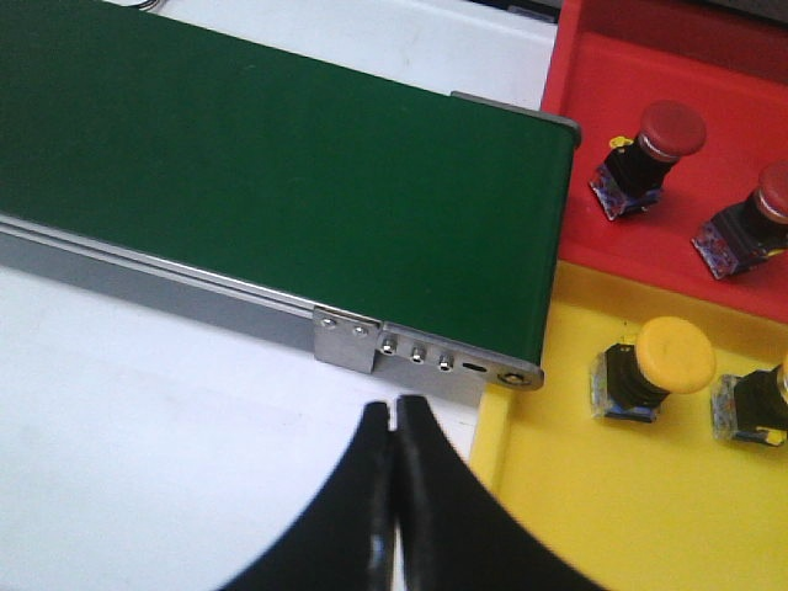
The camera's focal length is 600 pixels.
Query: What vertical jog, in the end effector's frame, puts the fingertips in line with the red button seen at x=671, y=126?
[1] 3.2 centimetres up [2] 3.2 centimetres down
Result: 1
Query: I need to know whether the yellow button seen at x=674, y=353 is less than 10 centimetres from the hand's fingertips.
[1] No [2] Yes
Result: 1
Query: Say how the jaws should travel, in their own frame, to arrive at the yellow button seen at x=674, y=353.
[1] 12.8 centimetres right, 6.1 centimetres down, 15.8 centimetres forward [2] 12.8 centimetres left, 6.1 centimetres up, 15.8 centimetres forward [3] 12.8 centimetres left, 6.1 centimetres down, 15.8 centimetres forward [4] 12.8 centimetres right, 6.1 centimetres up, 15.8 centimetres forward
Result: 1
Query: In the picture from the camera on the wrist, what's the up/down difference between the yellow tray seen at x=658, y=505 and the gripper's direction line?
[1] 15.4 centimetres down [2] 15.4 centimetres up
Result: 1
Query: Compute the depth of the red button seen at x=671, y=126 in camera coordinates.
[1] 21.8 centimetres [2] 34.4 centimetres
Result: 2
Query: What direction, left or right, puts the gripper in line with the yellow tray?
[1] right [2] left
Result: 1
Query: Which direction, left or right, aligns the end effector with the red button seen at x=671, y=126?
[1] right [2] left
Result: 1
